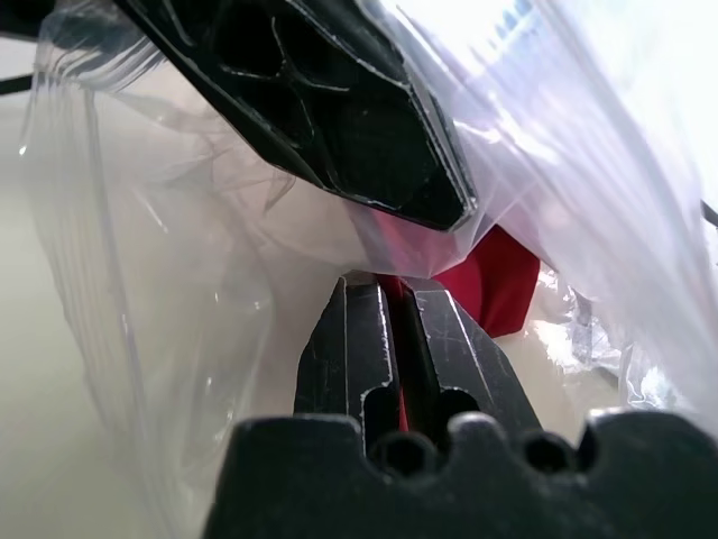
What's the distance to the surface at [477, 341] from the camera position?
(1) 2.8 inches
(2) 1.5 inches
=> 1
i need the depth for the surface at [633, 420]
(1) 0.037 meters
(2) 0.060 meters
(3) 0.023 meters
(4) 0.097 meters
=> 2
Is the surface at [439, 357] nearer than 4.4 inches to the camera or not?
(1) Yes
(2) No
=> 1
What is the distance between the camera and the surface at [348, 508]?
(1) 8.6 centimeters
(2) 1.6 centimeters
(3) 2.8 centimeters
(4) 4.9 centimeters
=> 4
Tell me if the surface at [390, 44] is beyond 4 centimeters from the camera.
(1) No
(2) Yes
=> 2
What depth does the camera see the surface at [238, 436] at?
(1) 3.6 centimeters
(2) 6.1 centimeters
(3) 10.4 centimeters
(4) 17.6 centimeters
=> 2
